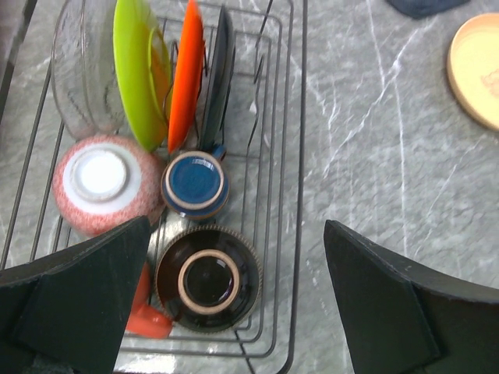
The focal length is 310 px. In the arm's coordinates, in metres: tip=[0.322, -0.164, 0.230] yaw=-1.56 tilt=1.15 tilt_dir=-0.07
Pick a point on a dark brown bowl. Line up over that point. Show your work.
Dark brown bowl: at (207, 276)
Going straight down, the gripper lands at: (216, 246)
Offset right in the image ≈ -0.008 m
Offset up in the image ≈ -0.027 m
Image right, in the arm's axes = (cos(yaw), sin(yaw)) = (cos(-1.56), sin(-1.56)) = (0.011, -1.000)
Image up, in the arm's axes = (-sin(yaw), cos(yaw)) = (1.000, 0.011)
Move = offset right × image right + offset up × image up = -0.008 × (0.011, -1.000) + (-0.027) × (1.000, 0.011) = (-0.027, 0.008) m
Goal = tip + move = (0.322, -0.164) + (-0.027, 0.008) = (0.295, -0.156) m
Distance to move = √((-0.027)² + 0.008²) = 0.028 m
Lined up to begin with (within 0.02 m)? 0.028 ≥ 0.02, so no
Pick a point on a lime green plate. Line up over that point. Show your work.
Lime green plate: at (141, 70)
Going straight down, the gripper lands at: (216, 246)
Offset right in the image ≈ -0.072 m
Offset up in the image ≈ 0.140 m
Image right, in the arm's axes = (cos(yaw), sin(yaw)) = (cos(-1.56), sin(-1.56)) = (0.011, -1.000)
Image up, in the arm's axes = (-sin(yaw), cos(yaw)) = (1.000, 0.011)
Move = offset right × image right + offset up × image up = -0.072 × (0.011, -1.000) + 0.140 × (1.000, 0.011) = (0.139, 0.074) m
Goal = tip + move = (0.322, -0.164) + (0.139, 0.074) = (0.461, -0.090) m
Distance to move = √(0.139² + 0.074²) = 0.157 m
Lined up to begin with (within 0.02 m)? 0.157 ≥ 0.02, so no
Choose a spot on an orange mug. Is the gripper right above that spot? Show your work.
Orange mug: at (149, 318)
Going straight down, the gripper lands at: (216, 246)
Offset right in the image ≈ -0.055 m
Offset up in the image ≈ -0.062 m
Image right, in the arm's axes = (cos(yaw), sin(yaw)) = (cos(-1.56), sin(-1.56)) = (0.011, -1.000)
Image up, in the arm's axes = (-sin(yaw), cos(yaw)) = (1.000, 0.011)
Move = offset right × image right + offset up × image up = -0.055 × (0.011, -1.000) + (-0.062) × (1.000, 0.011) = (-0.063, 0.054) m
Goal = tip + move = (0.322, -0.164) + (-0.063, 0.054) = (0.259, -0.110) m
Distance to move = √((-0.063)² + 0.054²) = 0.083 m
Lined up (within 0.02 m)? 0.083 ≥ 0.02, so no
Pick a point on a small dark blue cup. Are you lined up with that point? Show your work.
Small dark blue cup: at (196, 183)
Going straight down, the gripper lands at: (216, 246)
Offset right in the image ≈ -0.021 m
Offset up in the image ≈ 0.050 m
Image right, in the arm's axes = (cos(yaw), sin(yaw)) = (cos(-1.56), sin(-1.56)) = (0.011, -1.000)
Image up, in the arm's axes = (-sin(yaw), cos(yaw)) = (1.000, 0.011)
Move = offset right × image right + offset up × image up = -0.021 × (0.011, -1.000) + 0.050 × (1.000, 0.011) = (0.050, 0.022) m
Goal = tip + move = (0.322, -0.164) + (0.050, 0.022) = (0.372, -0.142) m
Distance to move = √(0.050² + 0.022²) = 0.055 m
Lined up (within 0.02 m)? 0.055 ≥ 0.02, so no
